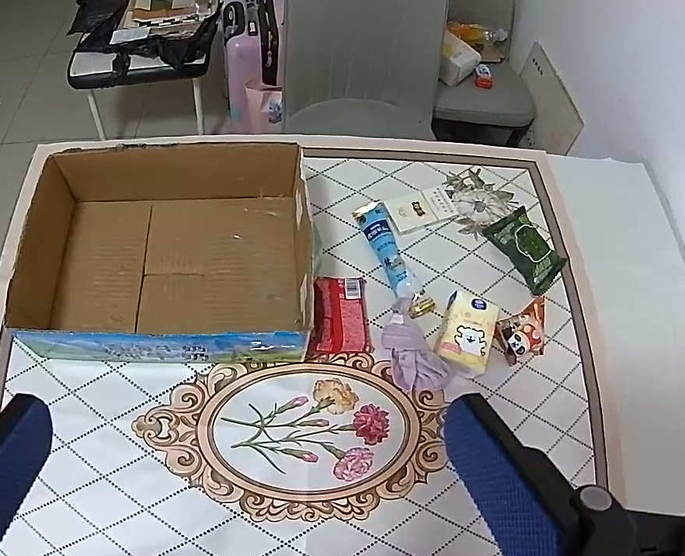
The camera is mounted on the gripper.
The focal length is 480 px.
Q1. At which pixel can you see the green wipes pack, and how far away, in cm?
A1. (525,247), 65.8 centimetres

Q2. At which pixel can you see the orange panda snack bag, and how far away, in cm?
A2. (523,331), 59.6 centimetres

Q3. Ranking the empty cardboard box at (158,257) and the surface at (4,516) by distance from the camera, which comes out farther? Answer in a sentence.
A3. Of the empty cardboard box at (158,257) and the surface at (4,516), the one with the larger depth is the empty cardboard box at (158,257).

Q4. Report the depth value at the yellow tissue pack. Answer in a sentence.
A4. The camera is separated from the yellow tissue pack by 58.1 centimetres.

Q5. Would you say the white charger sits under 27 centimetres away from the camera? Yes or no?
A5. I can't spot any white charger.

